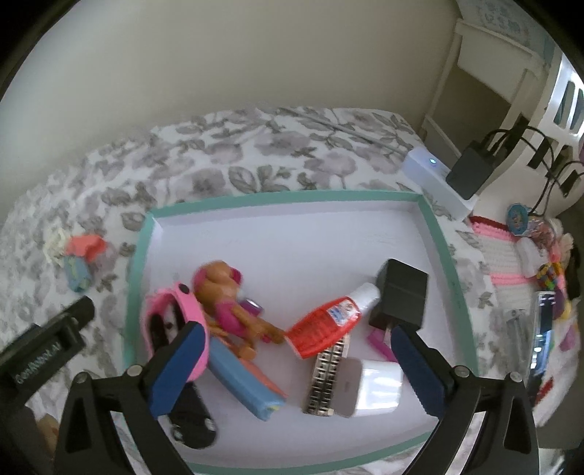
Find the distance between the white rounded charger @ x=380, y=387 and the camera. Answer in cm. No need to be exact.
12 cm.
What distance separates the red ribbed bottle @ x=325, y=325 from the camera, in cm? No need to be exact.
14 cm.
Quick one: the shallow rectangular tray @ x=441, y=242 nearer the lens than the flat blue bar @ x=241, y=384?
No.
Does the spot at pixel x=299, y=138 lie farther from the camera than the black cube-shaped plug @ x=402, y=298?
Yes.
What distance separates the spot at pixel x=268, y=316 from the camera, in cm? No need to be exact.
18 cm.
